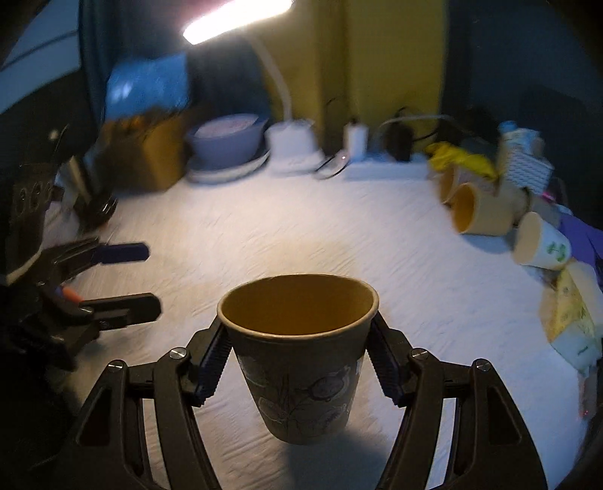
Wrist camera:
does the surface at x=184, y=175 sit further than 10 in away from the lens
yes
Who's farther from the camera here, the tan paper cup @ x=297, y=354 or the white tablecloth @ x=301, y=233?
the white tablecloth
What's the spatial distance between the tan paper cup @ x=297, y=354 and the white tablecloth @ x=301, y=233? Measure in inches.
8.6 in
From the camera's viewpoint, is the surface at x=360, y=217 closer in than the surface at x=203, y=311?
no
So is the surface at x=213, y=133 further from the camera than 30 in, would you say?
no
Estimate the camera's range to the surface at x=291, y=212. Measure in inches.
12.5 in
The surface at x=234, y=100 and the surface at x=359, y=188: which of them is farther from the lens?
the surface at x=234, y=100
